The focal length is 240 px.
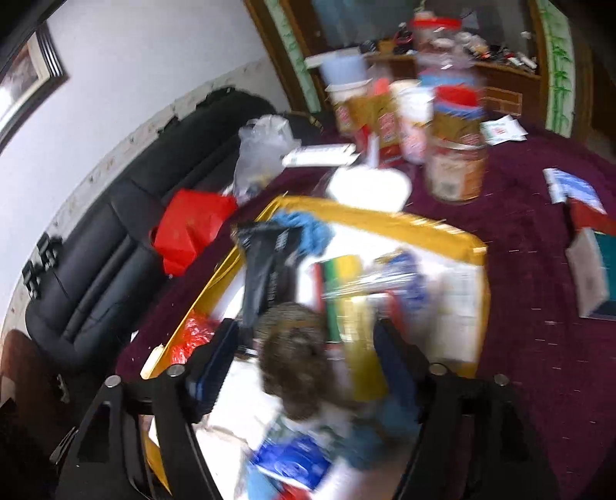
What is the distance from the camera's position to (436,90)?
0.579 ft

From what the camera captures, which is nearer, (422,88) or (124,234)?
(422,88)

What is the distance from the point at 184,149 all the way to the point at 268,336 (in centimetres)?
111.9

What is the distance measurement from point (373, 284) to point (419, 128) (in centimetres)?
24.6

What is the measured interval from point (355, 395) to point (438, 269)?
13.1cm

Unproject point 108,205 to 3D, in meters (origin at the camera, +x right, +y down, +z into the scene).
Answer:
(-0.859, -0.231, 0.735)

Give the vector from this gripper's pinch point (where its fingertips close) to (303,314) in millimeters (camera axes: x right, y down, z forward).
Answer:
(-4, 1, 30)

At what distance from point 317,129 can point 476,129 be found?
99.2cm

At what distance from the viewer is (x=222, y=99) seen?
102.3 cm

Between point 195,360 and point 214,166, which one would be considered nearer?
point 195,360

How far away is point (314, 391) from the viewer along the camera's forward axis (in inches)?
5.28

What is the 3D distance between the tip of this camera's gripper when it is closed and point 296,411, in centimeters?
6.4

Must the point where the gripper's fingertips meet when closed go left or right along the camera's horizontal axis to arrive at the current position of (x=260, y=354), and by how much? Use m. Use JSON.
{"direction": "left", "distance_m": 0.033}

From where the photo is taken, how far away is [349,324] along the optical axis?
0.532ft

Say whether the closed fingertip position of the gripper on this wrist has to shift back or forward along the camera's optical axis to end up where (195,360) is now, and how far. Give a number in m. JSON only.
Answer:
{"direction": "back", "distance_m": 0.050}

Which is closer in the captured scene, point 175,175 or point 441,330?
point 441,330

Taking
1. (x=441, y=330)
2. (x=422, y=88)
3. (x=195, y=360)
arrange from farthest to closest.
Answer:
(x=422, y=88), (x=441, y=330), (x=195, y=360)

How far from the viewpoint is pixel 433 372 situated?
68mm

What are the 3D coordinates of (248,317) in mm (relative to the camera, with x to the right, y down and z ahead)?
(-49, 49, 192)

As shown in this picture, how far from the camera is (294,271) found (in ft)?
0.75

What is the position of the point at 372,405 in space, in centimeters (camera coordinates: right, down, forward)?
(4.5, 10.2, 13.7)

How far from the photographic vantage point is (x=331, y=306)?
177 mm

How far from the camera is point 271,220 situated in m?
0.23

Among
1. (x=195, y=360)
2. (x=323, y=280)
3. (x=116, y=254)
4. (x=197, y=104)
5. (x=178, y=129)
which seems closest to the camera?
(x=195, y=360)

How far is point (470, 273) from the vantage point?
14.0 centimetres

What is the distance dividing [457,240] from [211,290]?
0.772ft

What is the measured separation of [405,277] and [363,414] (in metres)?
0.10
